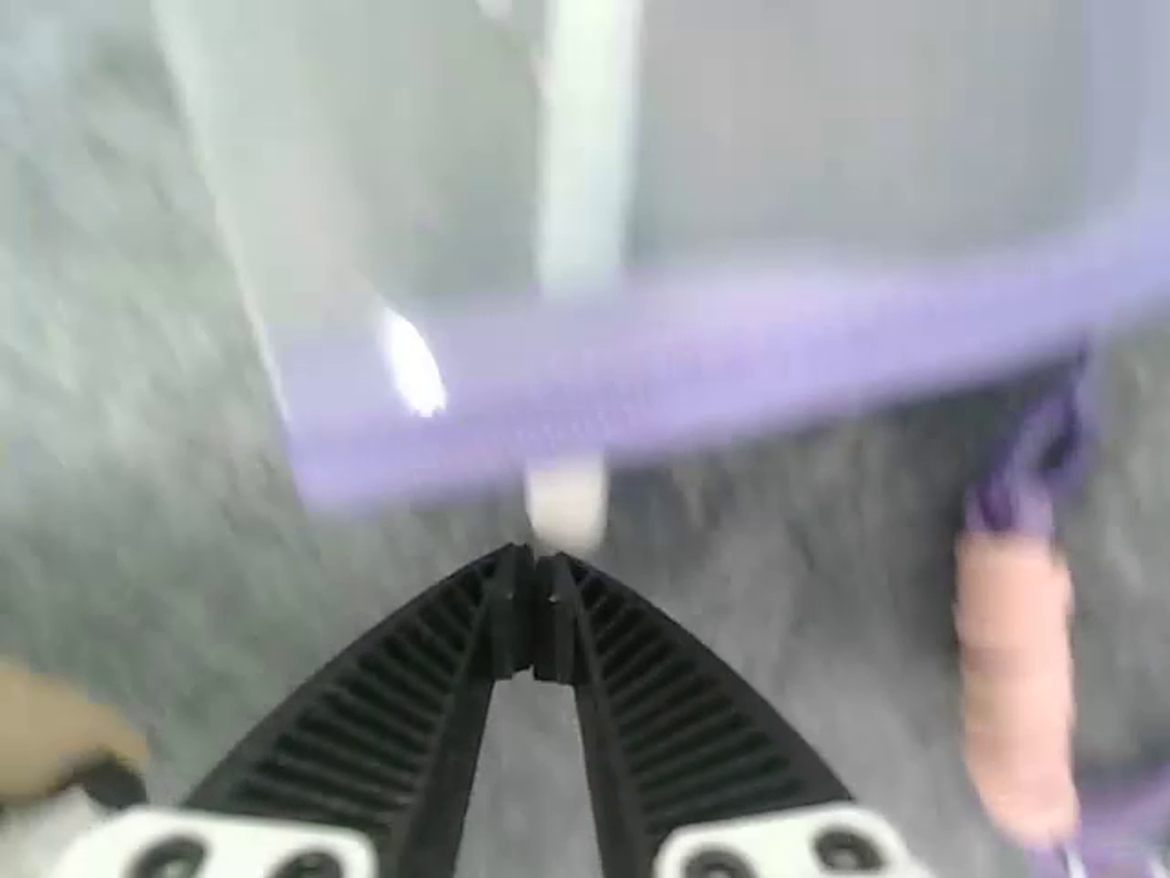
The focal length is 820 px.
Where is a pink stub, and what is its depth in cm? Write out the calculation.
Position in the image: (1013, 611)
Endpoints: (1012, 535), (1020, 842)
Span in pixels = √((1020 - 1012)² + (842 - 535)²) = 307 px
Physical span ≈ 4.7 cm
Distance from the camera = focal length · physical span / span in pixels = 820 · 4.7 / 307 = 12.6 cm
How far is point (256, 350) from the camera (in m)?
0.126
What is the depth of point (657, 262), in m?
0.119
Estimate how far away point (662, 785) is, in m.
0.084
